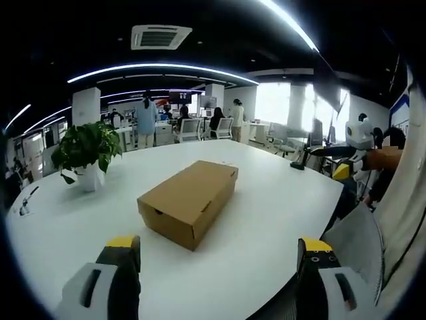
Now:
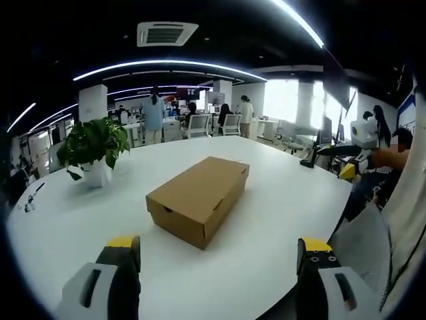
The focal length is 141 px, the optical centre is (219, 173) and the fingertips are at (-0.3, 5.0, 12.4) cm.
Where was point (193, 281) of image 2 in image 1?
[184, 281]
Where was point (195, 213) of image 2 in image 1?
[184, 215]
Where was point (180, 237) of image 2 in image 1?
[169, 238]
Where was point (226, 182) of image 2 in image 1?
[215, 185]
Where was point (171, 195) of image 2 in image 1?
[161, 198]
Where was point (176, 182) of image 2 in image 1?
[166, 185]
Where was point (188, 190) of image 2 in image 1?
[178, 193]
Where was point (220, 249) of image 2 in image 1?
[210, 250]
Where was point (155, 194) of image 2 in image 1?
[146, 197]
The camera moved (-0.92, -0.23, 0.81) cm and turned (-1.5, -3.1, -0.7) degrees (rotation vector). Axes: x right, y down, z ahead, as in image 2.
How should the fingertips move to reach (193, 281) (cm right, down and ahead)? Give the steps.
Same point in image 1: (184, 281)
Lens distortion: too large to triangulate
Depth ≈ 20.1 cm
Right of the camera ≈ -4.8 cm
Down from the camera ≈ 20.0 cm
Offset = (right, down, depth) - fingertips = (-4.8, 20.0, 20.1) - (-0.3, 5.0, 12.4) = (-4.5, 15.0, 7.7) cm
Would closing now pinch that exact spot? no
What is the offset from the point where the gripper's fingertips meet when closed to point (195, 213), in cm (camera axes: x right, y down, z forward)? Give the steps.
Same point in image 1: (184, 215)
Lens distortion: small
Without the rotation = (184, 215) rotated by (1.5, 3.1, 0.7) degrees = (192, 210)
Disparity in x = 192 - 195 = -3 px, too small to triangulate
Depth ≈ 24.9 cm
Right of the camera ≈ -4.3 cm
Down from the camera ≈ 7.3 cm
Offset = (right, down, depth) - fingertips = (-4.3, 7.3, 24.9) - (-0.3, 5.0, 12.4) = (-4.0, 2.3, 12.5) cm
Would closing now pinch that exact spot? no
